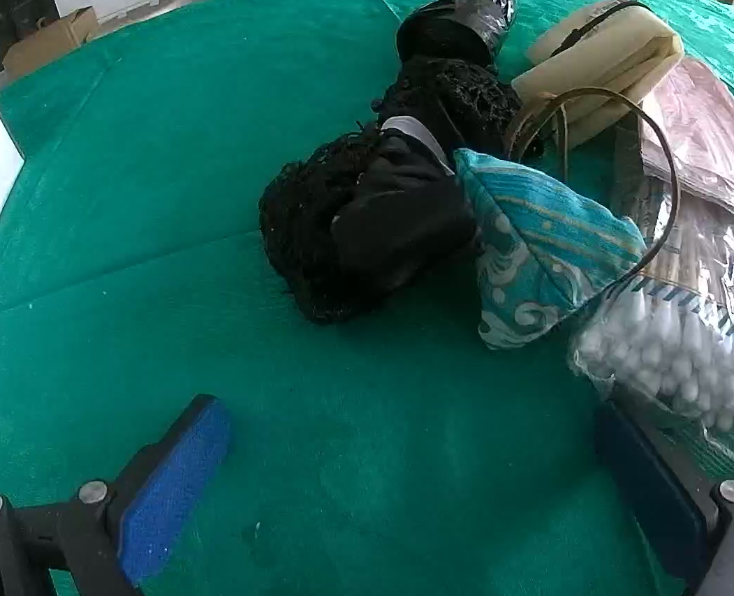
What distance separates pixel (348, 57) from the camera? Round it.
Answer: 9 inches.
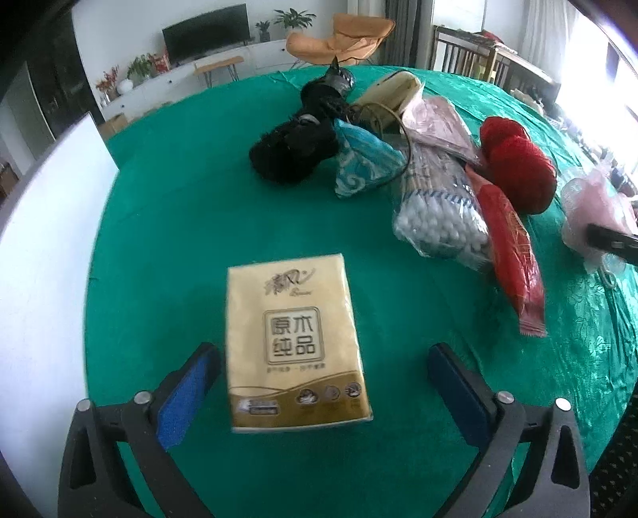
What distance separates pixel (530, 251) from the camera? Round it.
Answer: 4 inches.
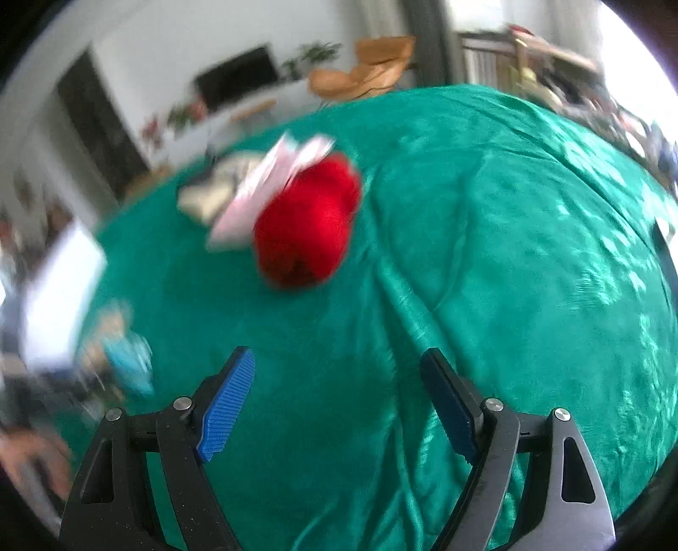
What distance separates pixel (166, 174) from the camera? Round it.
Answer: 90 inches.
